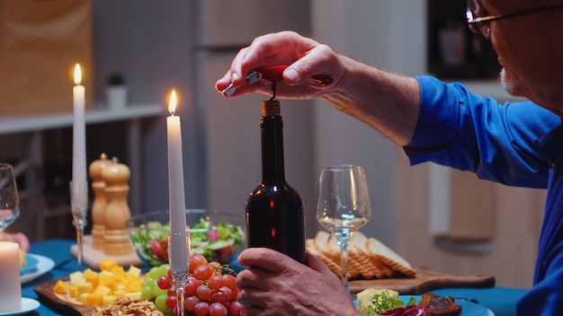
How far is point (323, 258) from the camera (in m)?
1.589
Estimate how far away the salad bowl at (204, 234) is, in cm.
166.3
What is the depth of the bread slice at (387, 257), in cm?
158.2
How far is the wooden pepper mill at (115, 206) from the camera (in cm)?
186.2
